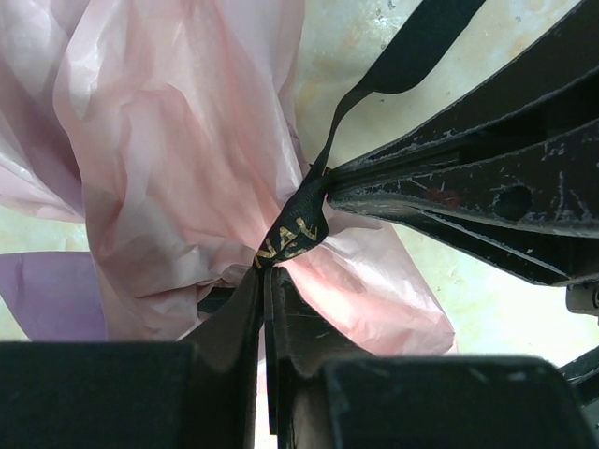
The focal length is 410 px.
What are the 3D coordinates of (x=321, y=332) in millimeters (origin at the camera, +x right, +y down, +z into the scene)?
(4, 23, 86)

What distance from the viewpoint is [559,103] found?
0.082 metres

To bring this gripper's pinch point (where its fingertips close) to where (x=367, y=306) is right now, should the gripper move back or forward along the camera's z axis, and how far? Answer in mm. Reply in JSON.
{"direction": "forward", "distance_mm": 48}

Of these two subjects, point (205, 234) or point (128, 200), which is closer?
point (128, 200)

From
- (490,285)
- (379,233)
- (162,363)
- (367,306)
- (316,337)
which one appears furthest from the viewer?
(490,285)

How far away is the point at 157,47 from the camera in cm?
13.0

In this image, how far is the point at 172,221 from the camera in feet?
0.422

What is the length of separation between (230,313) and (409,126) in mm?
162

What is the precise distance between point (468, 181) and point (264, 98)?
2.66 inches

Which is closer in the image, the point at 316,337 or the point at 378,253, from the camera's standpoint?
the point at 316,337

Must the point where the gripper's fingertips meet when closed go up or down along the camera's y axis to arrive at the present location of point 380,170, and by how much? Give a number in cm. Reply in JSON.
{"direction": "up", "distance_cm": 3.6}

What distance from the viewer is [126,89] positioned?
0.409 ft

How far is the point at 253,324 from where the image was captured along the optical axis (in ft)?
0.304

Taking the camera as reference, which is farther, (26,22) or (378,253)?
(378,253)

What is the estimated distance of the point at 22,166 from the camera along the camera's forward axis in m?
0.097

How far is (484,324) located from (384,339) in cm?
9.6

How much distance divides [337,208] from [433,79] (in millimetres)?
111

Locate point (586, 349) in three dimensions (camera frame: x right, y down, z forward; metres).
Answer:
(0.196, 0.086, 0.291)

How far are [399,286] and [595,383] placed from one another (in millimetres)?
228

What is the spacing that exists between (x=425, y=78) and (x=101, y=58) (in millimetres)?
160

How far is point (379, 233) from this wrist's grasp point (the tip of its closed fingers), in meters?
0.051

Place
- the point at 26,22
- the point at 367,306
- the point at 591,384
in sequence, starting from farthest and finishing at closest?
1. the point at 591,384
2. the point at 367,306
3. the point at 26,22

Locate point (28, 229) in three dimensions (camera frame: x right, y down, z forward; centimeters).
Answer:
(-14.5, 0.3, 20.4)

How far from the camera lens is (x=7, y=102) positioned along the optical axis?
10.0 centimetres

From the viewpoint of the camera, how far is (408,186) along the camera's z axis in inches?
4.63

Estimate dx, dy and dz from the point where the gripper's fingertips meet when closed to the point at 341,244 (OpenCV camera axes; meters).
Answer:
(0.028, -0.012, 0.009)

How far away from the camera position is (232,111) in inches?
5.72
